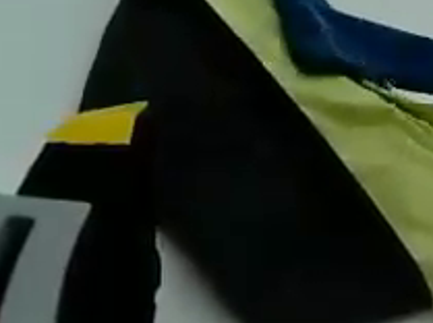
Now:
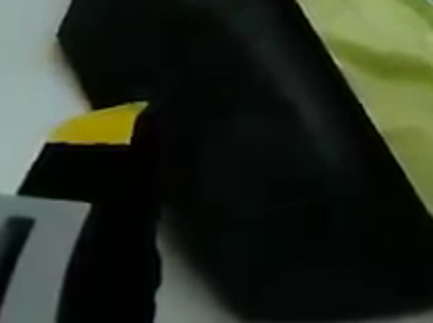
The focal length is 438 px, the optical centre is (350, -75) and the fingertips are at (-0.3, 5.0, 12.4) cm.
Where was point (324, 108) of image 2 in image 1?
[299, 152]
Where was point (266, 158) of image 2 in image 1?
[250, 196]
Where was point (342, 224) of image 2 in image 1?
[318, 246]
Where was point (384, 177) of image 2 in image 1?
[357, 208]
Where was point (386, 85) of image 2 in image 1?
[353, 131]
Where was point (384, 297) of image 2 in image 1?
[366, 308]
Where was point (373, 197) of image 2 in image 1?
[349, 225]
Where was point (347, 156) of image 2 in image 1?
[323, 192]
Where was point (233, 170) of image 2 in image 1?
[224, 206]
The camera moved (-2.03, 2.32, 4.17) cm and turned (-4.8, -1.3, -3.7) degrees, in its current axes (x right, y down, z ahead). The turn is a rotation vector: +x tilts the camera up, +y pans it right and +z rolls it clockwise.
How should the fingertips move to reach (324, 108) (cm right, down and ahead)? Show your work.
Same point in image 1: (299, 152)
Lens distortion: too large to triangulate
Depth ≈ 19.6 cm
Right of the camera ≈ -1.2 cm
Down from the camera ≈ 8.7 cm
From the fingertips = (right, down, depth) − fingertips = (-1.2, 8.7, 19.6) − (-0.3, 5.0, 12.4) = (-0.9, 3.7, 7.2) cm
Between the fingers? no
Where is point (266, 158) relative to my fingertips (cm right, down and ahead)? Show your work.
Same point in image 1: (250, 196)
Lens distortion: too large to triangulate
Depth ≈ 16.2 cm
Right of the camera ≈ -3.5 cm
Down from the camera ≈ 9.7 cm
From the fingertips = (right, down, depth) − fingertips = (-3.5, 9.7, 16.2) − (-0.3, 5.0, 12.4) = (-3.2, 4.7, 3.8) cm
Between the fingers? no
